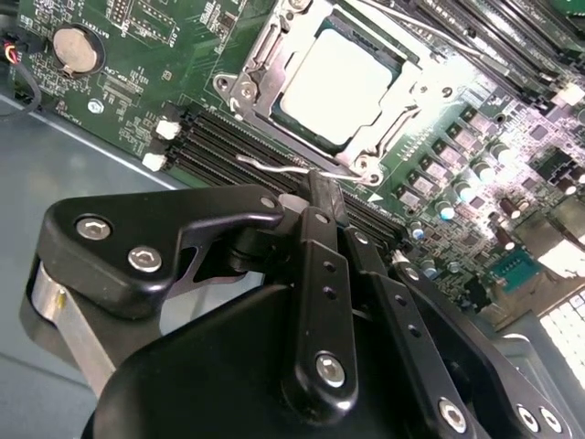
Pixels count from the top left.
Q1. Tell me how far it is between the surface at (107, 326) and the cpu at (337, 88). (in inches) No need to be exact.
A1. About 6 in.

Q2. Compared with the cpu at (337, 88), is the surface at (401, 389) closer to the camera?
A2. Yes

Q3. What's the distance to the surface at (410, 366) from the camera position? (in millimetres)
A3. Roughly 71 mm.

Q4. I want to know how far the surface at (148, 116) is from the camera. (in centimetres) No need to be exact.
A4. Around 19 cm.

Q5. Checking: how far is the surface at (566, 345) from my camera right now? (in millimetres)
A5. Roughly 183 mm from the viewpoint.

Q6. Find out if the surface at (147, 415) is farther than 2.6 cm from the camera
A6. Yes

